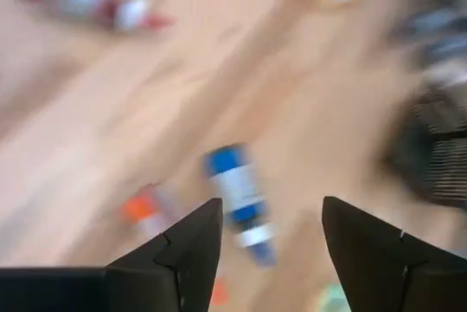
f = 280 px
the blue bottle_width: 41 millimeters.
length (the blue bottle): 129 millimeters.
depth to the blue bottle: 265 millimeters.
